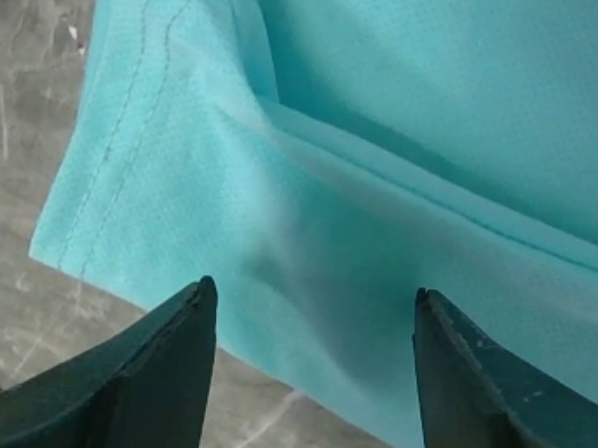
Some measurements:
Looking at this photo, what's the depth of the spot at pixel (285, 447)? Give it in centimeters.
20.0cm

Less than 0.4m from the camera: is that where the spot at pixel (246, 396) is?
yes

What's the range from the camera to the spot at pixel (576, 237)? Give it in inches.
5.6in

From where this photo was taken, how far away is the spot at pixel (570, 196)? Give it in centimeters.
14.2cm

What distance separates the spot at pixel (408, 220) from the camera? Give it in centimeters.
14.7cm

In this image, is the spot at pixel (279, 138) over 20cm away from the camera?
no

